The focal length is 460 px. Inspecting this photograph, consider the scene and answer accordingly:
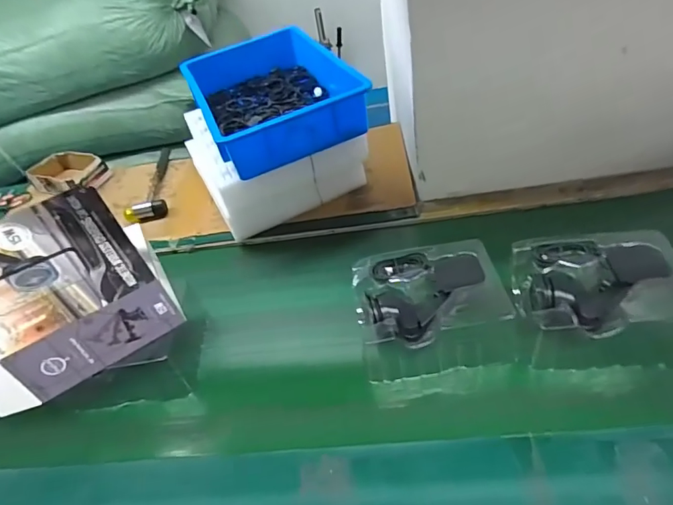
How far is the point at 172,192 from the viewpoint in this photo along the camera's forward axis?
3.420 feet

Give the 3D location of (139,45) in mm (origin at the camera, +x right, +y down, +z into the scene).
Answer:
(-713, -752, 1636)

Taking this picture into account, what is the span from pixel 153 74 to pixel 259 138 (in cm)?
122.8

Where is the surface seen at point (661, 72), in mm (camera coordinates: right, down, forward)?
(543, -301, 770)

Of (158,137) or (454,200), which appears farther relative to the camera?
(158,137)

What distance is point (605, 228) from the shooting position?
86.8cm

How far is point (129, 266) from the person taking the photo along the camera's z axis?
21.85 inches

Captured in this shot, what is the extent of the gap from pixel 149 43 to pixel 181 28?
12.9cm

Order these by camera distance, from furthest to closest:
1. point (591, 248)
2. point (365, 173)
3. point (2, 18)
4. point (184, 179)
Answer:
point (2, 18) → point (184, 179) → point (365, 173) → point (591, 248)

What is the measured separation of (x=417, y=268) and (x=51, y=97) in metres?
1.696

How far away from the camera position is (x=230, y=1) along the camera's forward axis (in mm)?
2431

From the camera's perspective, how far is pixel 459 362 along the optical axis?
23.86 inches

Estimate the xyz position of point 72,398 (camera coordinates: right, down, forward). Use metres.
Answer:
(-0.378, 0.209, 0.657)

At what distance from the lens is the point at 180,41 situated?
163.0 cm

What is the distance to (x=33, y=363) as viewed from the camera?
0.560m

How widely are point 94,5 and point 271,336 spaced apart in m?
1.464

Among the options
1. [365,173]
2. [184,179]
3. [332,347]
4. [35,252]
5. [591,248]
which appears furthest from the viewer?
[184,179]

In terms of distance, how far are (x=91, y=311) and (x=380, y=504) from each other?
0.413 meters

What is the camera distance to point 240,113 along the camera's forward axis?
91.7 cm

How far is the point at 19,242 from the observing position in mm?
487

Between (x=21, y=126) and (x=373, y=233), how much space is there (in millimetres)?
1686

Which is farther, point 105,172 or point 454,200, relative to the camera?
point 105,172

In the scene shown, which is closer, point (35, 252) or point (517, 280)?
point (35, 252)
